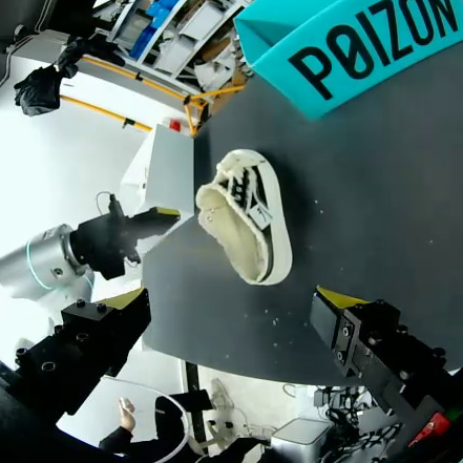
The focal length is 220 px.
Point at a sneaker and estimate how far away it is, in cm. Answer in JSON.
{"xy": [238, 204], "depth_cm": 30.5}
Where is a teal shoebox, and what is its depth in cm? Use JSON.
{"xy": [320, 65], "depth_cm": 23.7}
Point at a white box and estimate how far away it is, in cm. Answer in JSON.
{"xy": [179, 49], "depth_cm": 163.6}
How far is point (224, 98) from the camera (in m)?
2.109
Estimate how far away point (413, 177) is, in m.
0.200
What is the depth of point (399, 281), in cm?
19.1
